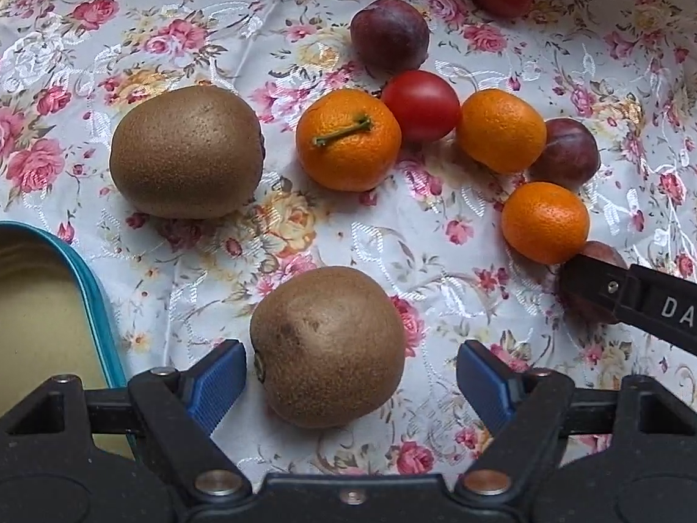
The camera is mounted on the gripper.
Operator: Find the true width of the kiwi at (328,335).
A: 6.7 centimetres B: 3.4 centimetres C: 9.3 centimetres D: 4.8 centimetres
Robot: D: 4.8 centimetres
Operator: Depth of the kiwi at (328,335) from the viewer?
A: 5.9 centimetres B: 12.7 centimetres
Robot: B: 12.7 centimetres
